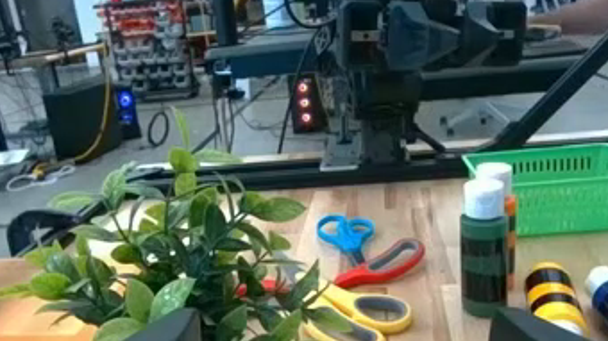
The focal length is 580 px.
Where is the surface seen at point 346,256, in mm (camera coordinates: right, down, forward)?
(40, 82, 547)

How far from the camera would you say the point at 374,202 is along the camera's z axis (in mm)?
682

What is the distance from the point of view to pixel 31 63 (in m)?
4.277

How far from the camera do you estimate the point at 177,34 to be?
478.8 centimetres

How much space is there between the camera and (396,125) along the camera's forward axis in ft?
2.423

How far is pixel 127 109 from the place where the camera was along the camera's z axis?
4.631m

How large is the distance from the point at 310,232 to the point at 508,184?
24.0cm

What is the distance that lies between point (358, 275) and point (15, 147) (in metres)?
4.504

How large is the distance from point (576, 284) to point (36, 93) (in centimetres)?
476.5

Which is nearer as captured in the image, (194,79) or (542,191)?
(542,191)

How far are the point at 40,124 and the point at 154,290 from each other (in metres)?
4.613

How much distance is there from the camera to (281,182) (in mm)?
770

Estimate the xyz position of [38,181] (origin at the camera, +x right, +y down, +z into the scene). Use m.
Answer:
(-1.833, 0.077, 3.966)

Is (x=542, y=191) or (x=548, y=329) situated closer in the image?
(x=548, y=329)

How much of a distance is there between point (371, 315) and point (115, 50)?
474.5cm

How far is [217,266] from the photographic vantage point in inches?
11.77

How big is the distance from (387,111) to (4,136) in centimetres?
428.0

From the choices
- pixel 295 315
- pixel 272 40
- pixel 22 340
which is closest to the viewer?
pixel 295 315

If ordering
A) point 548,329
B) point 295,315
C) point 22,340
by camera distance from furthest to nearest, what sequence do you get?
1. point 22,340
2. point 295,315
3. point 548,329

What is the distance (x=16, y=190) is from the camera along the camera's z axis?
3.841 m

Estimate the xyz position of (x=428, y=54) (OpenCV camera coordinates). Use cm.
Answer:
(10.9, -10.1, 52.2)

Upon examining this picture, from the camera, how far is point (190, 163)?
0.312m
